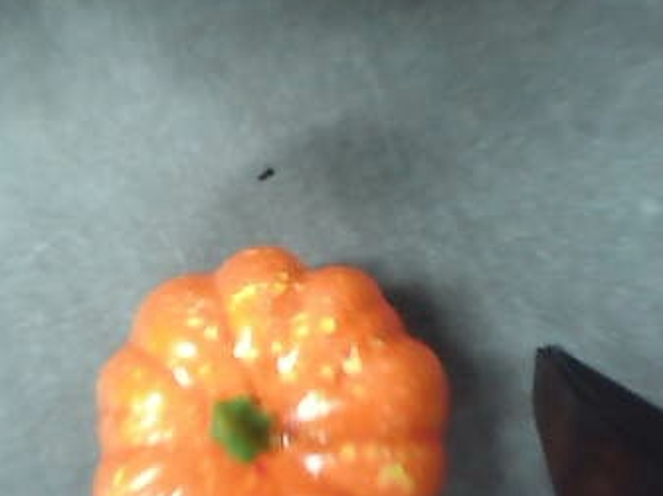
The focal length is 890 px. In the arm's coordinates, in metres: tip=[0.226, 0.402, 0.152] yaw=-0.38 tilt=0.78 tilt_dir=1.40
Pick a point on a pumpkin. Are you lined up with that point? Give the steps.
Pumpkin: pixel (272, 433)
Spot straight below the gripper: (318, 429)
Offset right in the image: about -0.010 m
Offset up in the image: about 0.000 m
Image right, in the arm's axes = (cos(yaw), sin(yaw)) = (cos(-0.38), sin(-0.38)) = (0.929, -0.371)
Image up, in the arm's axes = (-sin(yaw), cos(yaw)) = (0.371, 0.929)
Move = offset right * image right + offset up * image up = -0.010 * (0.929, -0.371) + 0.000 * (0.371, 0.929) = (-0.009, 0.004) m
Goal = tip + move = (0.226, 0.402) + (-0.009, 0.004) = (0.217, 0.406) m
Distance to move = sqrt((-0.009)^2 + 0.004^2) = 0.010 m
Lined up (within 0.02 m)? 0.010 < 0.02, so yes
